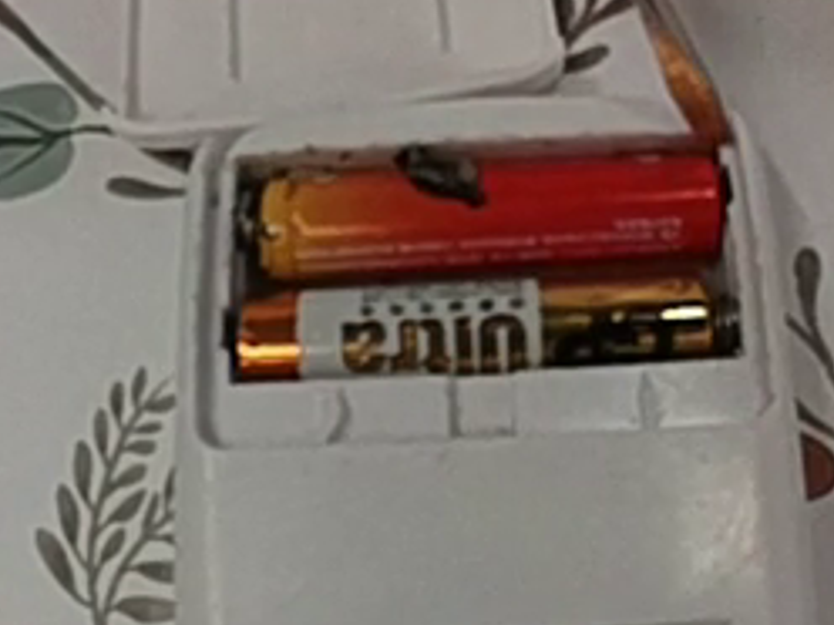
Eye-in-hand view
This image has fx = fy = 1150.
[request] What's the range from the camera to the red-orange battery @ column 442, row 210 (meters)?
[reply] 0.101
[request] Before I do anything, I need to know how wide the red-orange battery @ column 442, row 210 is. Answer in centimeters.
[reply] 1.0
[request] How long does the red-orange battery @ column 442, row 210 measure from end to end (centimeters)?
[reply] 4.3
